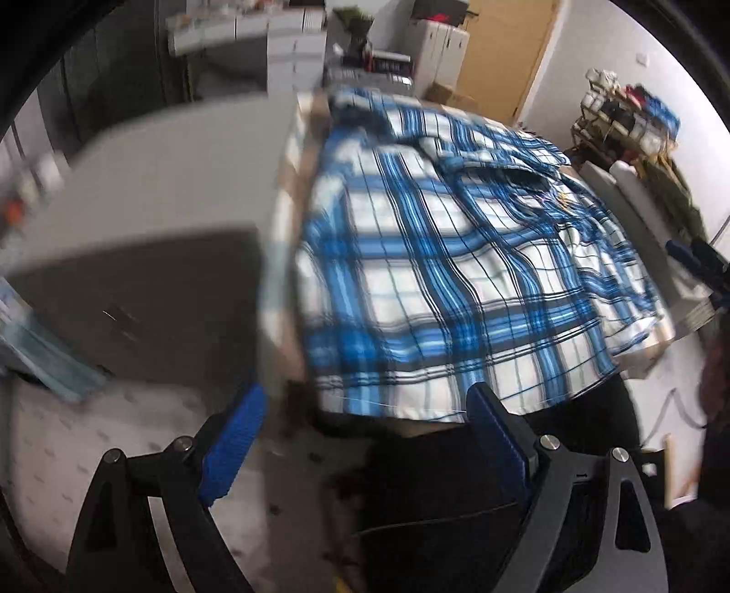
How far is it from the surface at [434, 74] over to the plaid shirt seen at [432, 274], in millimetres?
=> 1596
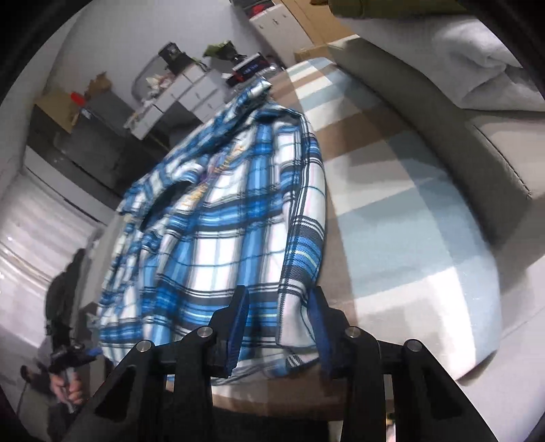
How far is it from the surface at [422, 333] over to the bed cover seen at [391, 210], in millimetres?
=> 81
